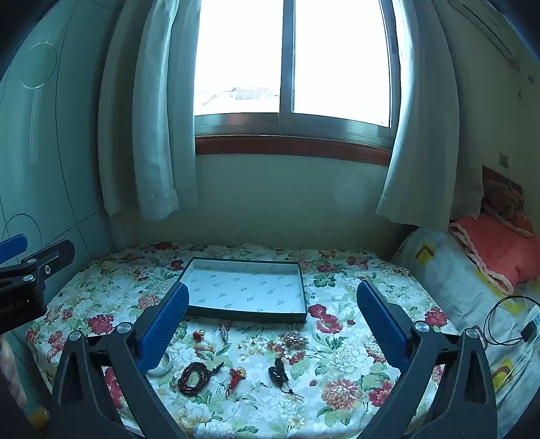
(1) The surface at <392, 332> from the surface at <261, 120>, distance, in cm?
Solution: 89
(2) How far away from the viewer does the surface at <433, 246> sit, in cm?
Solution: 61
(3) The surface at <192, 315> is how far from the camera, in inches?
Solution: 17
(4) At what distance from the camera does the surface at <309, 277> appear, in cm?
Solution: 60
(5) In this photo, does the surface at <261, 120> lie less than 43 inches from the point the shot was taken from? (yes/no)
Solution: Yes.
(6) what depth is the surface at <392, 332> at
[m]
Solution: 0.07
